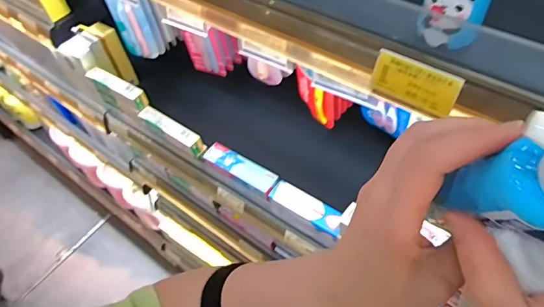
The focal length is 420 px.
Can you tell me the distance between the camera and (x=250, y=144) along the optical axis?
101.5cm

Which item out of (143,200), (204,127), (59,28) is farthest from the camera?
(143,200)

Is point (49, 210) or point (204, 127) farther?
point (49, 210)

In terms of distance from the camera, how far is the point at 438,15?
289 mm

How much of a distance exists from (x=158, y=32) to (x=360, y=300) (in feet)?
2.470

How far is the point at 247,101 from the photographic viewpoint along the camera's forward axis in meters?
0.967

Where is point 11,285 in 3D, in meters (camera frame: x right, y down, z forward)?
(-1.106, 0.558, 1.764)

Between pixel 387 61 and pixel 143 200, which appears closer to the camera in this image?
pixel 387 61

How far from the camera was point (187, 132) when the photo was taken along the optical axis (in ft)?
2.635

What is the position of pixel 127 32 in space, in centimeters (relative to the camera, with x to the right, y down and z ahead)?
(-29.9, -25.1, 86.1)

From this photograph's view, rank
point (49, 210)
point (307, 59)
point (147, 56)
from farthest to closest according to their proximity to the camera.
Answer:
point (49, 210)
point (147, 56)
point (307, 59)

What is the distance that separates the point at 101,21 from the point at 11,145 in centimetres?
163.7

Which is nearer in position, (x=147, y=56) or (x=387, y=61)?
(x=387, y=61)

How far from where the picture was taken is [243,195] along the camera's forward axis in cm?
76.4

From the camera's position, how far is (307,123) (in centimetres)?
98.0

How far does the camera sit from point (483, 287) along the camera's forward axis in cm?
19.2

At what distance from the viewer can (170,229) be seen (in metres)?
1.345

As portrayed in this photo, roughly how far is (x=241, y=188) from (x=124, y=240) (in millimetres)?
1380

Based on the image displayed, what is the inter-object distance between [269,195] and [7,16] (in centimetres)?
69.3

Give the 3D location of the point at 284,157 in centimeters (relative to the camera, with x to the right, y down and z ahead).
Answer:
(2.9, 0.9, 101.6)

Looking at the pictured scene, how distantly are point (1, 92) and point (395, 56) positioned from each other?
1991 millimetres

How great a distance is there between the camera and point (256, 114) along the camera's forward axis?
0.982 meters

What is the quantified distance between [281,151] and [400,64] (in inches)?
27.58
